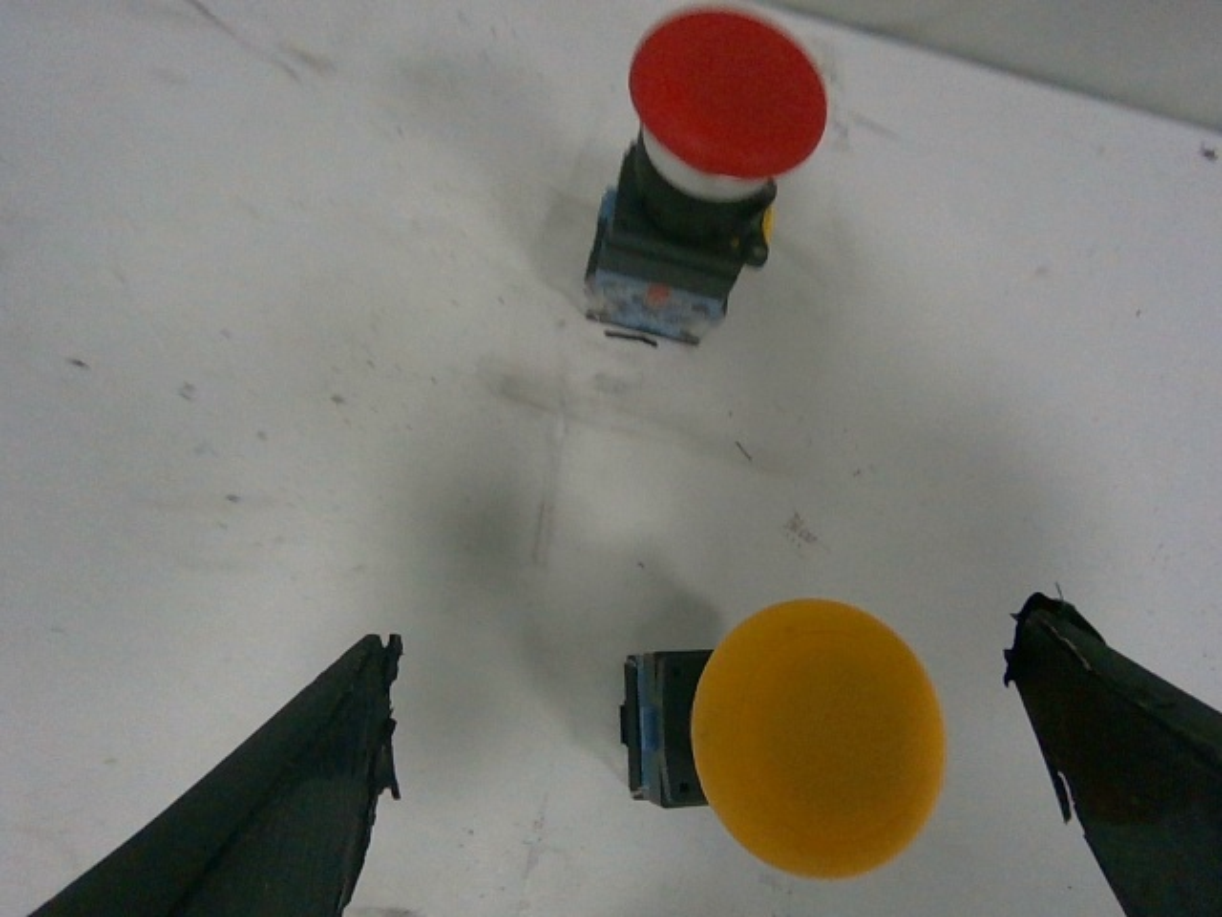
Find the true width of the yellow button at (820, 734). 3.7 centimetres.
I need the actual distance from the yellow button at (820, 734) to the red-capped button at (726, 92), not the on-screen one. 11.5 centimetres.
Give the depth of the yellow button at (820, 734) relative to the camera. 10.7 centimetres.
